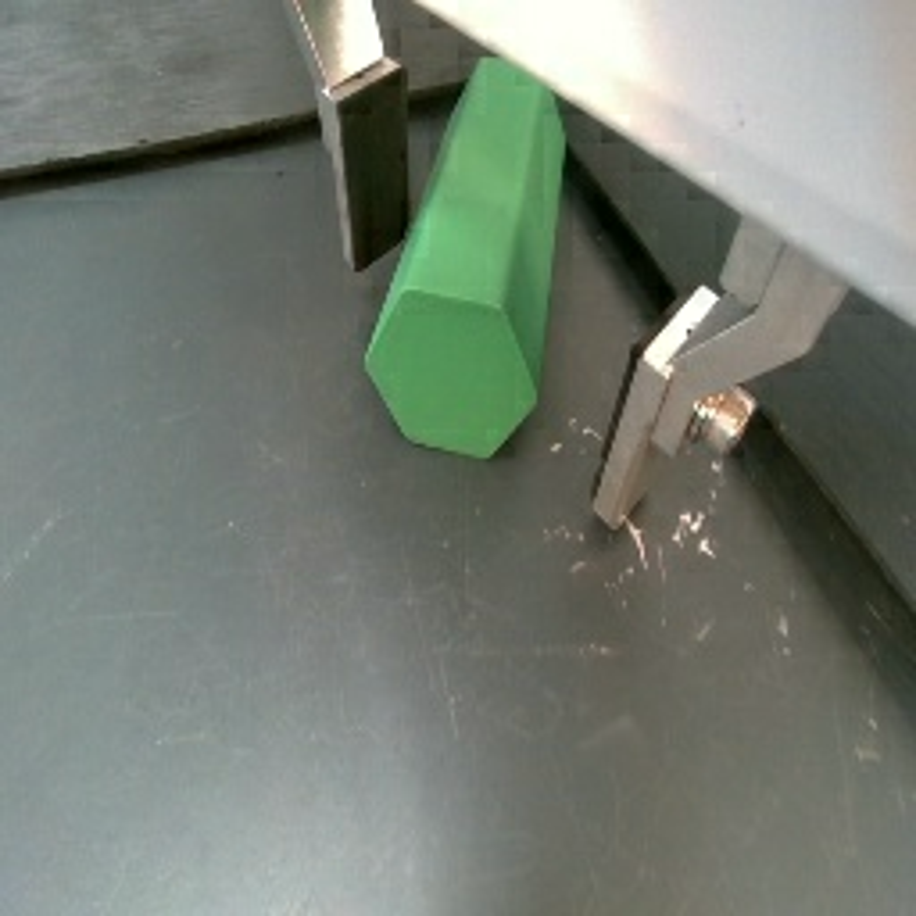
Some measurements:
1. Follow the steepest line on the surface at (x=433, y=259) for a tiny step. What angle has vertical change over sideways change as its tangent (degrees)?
1°
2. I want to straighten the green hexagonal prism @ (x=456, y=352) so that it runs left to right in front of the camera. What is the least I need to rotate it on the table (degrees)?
73°
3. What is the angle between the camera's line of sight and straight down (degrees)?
42°
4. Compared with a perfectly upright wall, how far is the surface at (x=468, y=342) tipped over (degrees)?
3°
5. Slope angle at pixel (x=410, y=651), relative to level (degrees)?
0°
